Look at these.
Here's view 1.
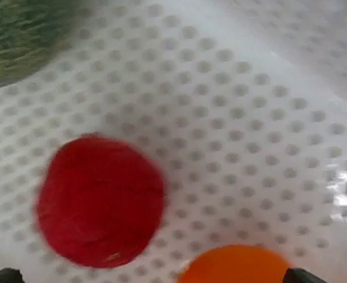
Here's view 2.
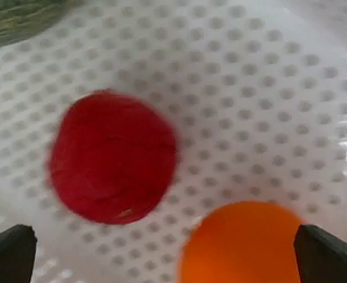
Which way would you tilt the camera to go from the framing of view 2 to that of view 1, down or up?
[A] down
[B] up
B

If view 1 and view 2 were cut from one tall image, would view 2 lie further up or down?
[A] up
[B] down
B

